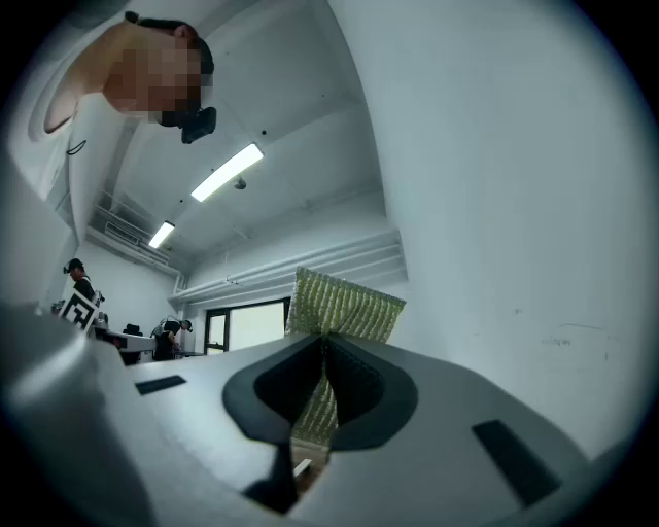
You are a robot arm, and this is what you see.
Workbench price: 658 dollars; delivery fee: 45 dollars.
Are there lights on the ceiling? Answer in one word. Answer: Yes
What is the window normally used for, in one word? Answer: Daylight
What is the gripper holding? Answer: The gripper is holding a greenish-gold, ribbed, shiny piece of material.
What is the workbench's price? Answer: The workbench's price is 658 dollars.
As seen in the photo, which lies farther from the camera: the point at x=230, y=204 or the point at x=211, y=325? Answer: point at x=211, y=325
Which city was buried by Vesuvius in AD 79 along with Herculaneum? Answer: Pompeii was buried along with Herculaneum when Vesuvius erupted in AD 79.
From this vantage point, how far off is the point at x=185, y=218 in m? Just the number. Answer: 2.5
